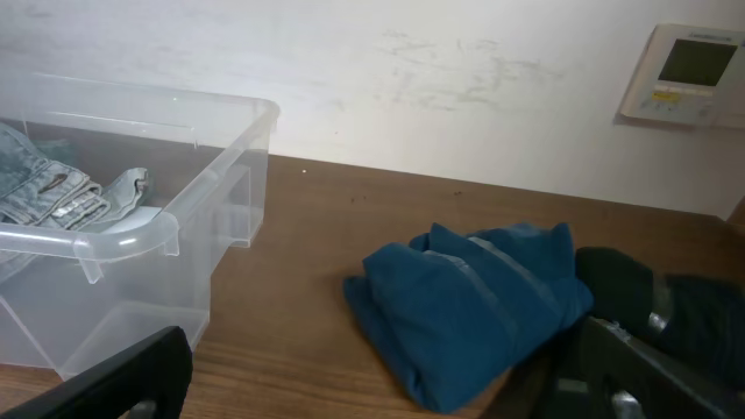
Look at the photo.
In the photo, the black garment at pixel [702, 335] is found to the right of the gripper.
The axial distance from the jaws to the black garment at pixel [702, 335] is 178 mm.
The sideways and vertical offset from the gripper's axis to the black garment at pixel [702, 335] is 286 mm right and 163 mm down.
